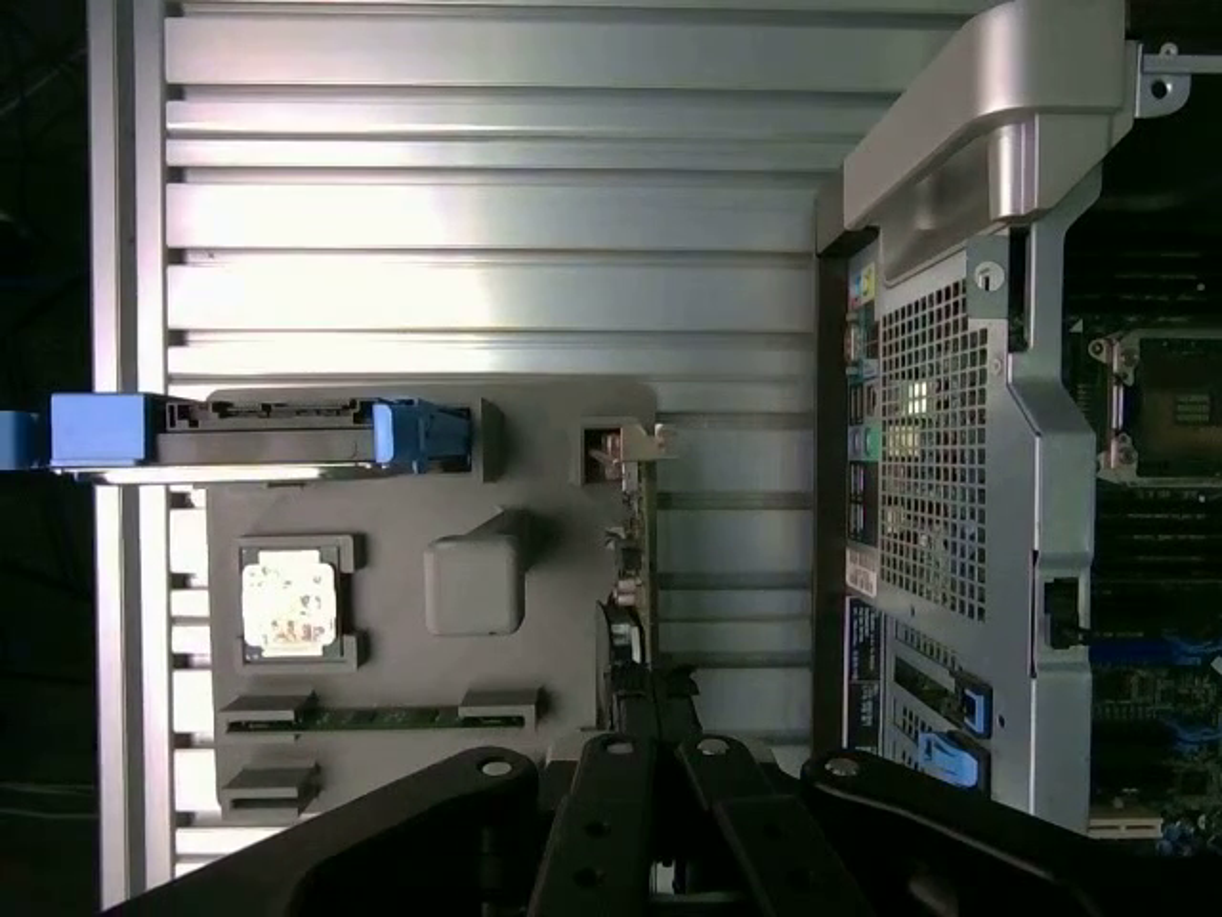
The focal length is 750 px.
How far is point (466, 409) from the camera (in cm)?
32.6
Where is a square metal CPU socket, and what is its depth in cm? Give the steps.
Location: (298, 631)
Opposite edges: (300, 537), (300, 673)
Apparent size = 673 − 537 = 136 px
True size ≈ 6.4 cm
Distance from the camera = focal length × true size / apparent size = 750 × 6.4 / 136 = 35.3 cm
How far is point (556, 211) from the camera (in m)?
0.37
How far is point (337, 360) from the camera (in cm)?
36.8
